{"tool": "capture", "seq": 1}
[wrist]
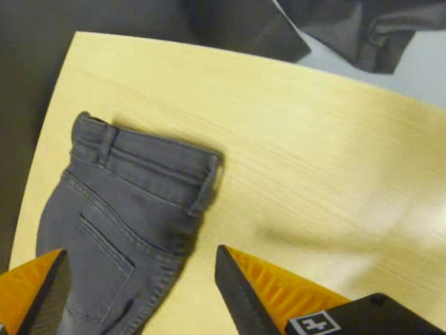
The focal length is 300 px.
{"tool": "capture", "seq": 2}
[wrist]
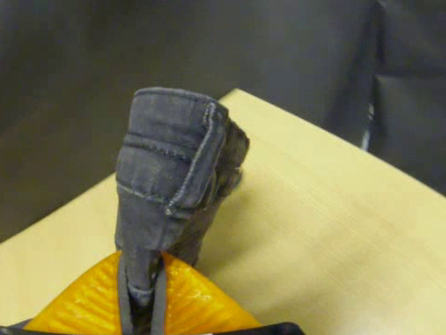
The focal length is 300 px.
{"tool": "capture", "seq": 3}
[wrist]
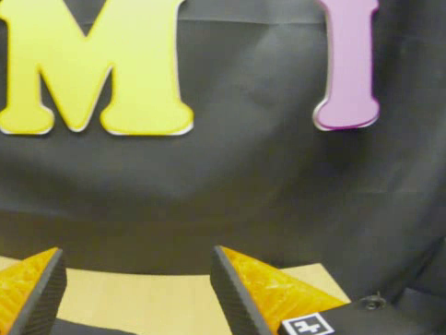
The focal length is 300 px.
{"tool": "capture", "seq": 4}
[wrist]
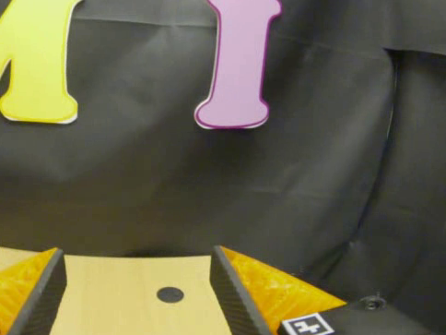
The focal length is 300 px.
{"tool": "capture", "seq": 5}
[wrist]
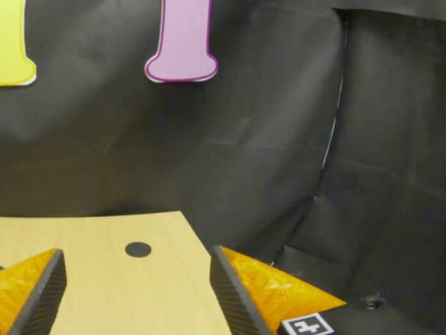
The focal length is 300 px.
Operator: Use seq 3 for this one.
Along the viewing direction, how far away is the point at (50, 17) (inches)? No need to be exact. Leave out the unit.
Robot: 18
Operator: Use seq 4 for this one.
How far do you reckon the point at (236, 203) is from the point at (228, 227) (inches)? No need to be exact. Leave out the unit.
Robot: 3
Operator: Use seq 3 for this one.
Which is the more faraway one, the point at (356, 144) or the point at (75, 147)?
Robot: point at (356, 144)
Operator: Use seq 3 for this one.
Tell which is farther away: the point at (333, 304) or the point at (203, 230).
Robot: point at (203, 230)
